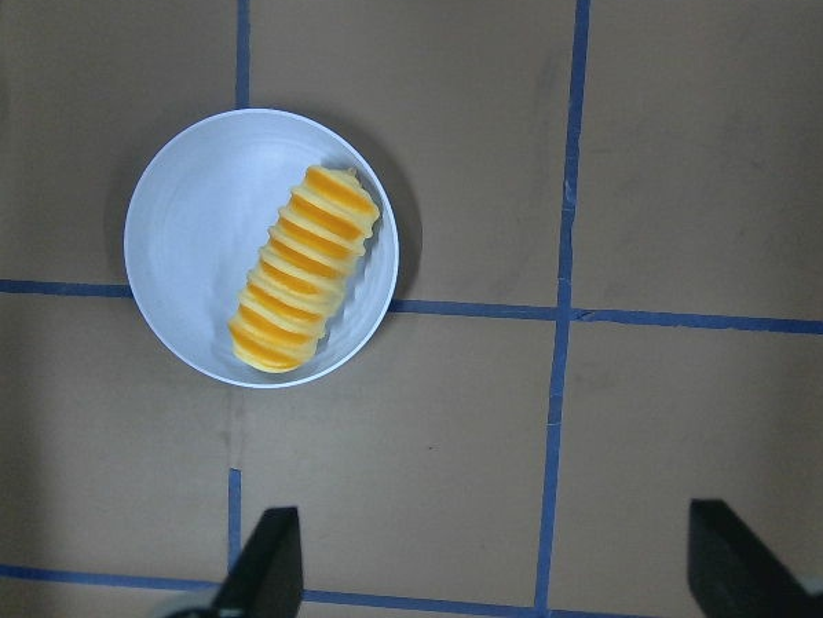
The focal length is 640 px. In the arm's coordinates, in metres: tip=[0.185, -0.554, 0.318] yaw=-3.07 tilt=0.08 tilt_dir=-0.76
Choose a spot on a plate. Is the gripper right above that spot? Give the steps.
Plate: at (186, 247)
Where the gripper would land: (485, 343)
Offset right in the image ≈ -0.222 m
Offset up in the image ≈ 0.077 m
Image right, in the arm's axes = (cos(yaw), sin(yaw)) = (cos(-3.07), sin(-3.07)) = (-0.997, -0.072)
Image up, in the arm's axes = (-sin(yaw), cos(yaw)) = (0.072, -0.997)
Move = offset right · image right + offset up · image up = -0.222 · (-0.997, -0.072) + 0.077 · (0.072, -0.997) = (0.227, -0.061) m
Goal = tip + move = (0.185, -0.554) + (0.227, -0.061) = (0.412, -0.615) m
Distance to move = √(0.227² + (-0.061)²) = 0.235 m
Lined up (within 0.02 m)? 0.235 ≥ 0.02, so no
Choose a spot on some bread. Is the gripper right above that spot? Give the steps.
Bread: at (304, 271)
Where the gripper would land: (485, 343)
Offset right in the image ≈ -0.122 m
Offset up in the image ≈ 0.057 m
Image right, in the arm's axes = (cos(yaw), sin(yaw)) = (cos(-3.07), sin(-3.07)) = (-0.997, -0.072)
Image up, in the arm's axes = (-sin(yaw), cos(yaw)) = (0.072, -0.997)
Move = offset right · image right + offset up · image up = -0.122 · (-0.997, -0.072) + 0.057 · (0.072, -0.997) = (0.126, -0.048) m
Goal = tip + move = (0.185, -0.554) + (0.126, -0.048) = (0.311, -0.602) m
Distance to move = √(0.126² + (-0.048)²) = 0.135 m
Lined up (within 0.02 m)? 0.135 ≥ 0.02, so no
